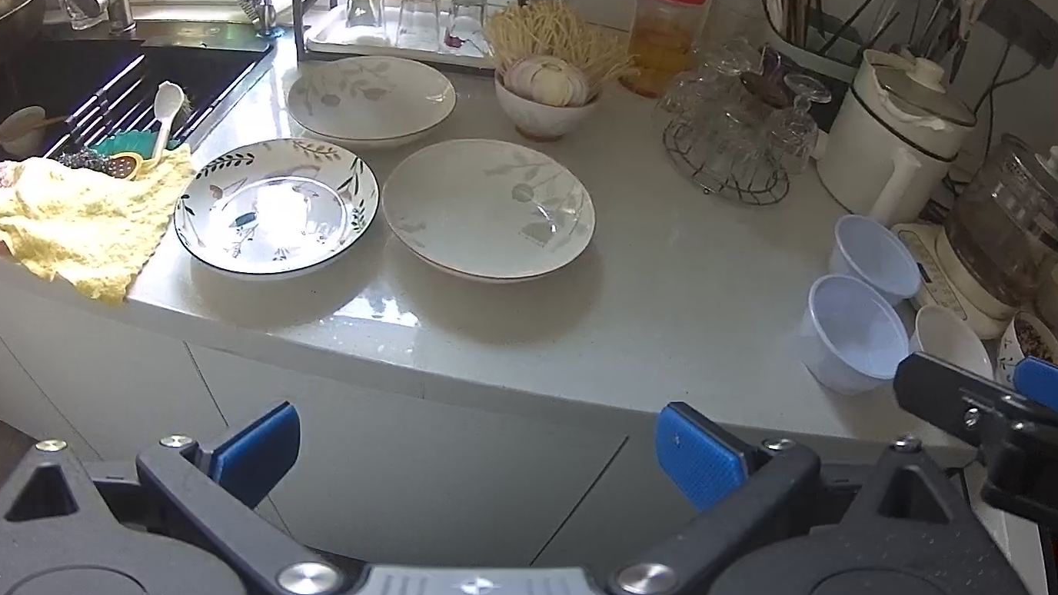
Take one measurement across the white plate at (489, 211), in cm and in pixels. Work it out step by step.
True span ≈ 19.0 cm
Opposite edges: (382, 204), (596, 216)
Apparent span = √((596 - 382)² + (216 - 204)²) = 214 px
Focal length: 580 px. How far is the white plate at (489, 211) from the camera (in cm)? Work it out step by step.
Distance from the camera = focal length · true span / apparent span = 580 · 19.0 / 214 = 51.5 cm
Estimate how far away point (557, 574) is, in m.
0.060
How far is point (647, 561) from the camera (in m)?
0.063
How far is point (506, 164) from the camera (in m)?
0.567
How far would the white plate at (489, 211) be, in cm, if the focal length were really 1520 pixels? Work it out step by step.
Distance from the camera = focal length · true span / apparent span = 1520 · 19.0 / 214 = 135.0 cm
